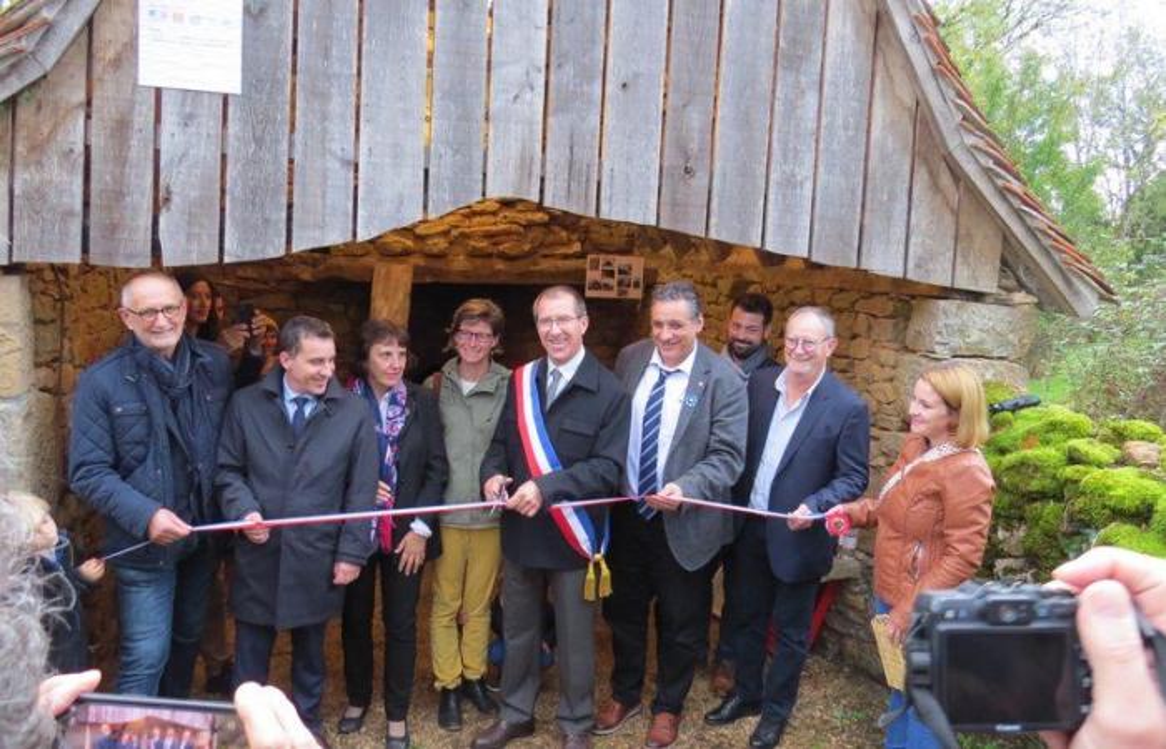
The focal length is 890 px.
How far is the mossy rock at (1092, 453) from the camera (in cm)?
365.6
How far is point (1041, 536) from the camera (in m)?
3.62
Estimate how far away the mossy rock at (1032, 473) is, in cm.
376.0
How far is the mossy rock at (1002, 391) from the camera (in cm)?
441.8
